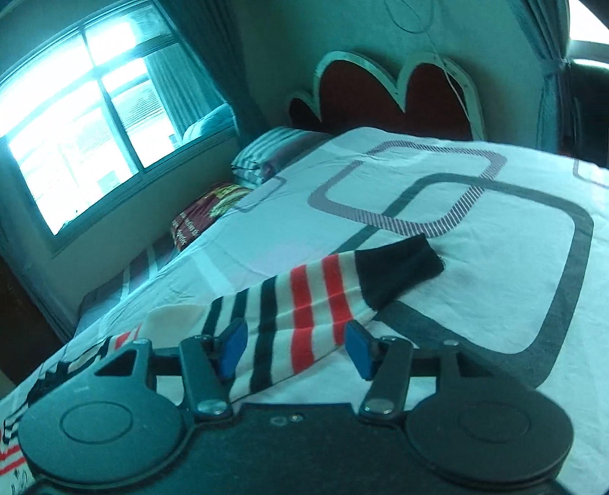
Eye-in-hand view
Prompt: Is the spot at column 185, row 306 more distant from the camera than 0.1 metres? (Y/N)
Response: Y

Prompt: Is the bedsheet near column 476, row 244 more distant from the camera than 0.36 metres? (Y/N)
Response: N

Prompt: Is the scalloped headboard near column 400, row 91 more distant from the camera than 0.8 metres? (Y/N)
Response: Y

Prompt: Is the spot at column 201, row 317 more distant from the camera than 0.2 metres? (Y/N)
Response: Y

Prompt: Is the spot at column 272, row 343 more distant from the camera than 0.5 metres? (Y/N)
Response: N

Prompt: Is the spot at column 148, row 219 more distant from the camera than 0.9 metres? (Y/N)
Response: Y

